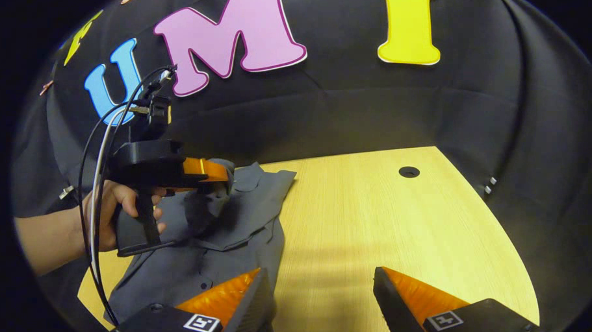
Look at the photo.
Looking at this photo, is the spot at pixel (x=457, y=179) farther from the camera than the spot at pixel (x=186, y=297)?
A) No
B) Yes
B)
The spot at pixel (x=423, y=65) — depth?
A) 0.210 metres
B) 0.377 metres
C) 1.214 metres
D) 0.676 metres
B)
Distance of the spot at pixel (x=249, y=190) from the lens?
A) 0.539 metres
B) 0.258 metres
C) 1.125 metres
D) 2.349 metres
A)
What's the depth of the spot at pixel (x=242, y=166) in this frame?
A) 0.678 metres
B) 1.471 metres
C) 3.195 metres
A)
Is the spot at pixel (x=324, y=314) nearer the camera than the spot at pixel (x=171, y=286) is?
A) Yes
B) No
A)
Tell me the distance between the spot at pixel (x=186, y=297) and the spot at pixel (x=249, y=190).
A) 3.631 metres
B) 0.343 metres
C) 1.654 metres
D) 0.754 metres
B)
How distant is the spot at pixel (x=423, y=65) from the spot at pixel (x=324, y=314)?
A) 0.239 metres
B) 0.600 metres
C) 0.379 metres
B)
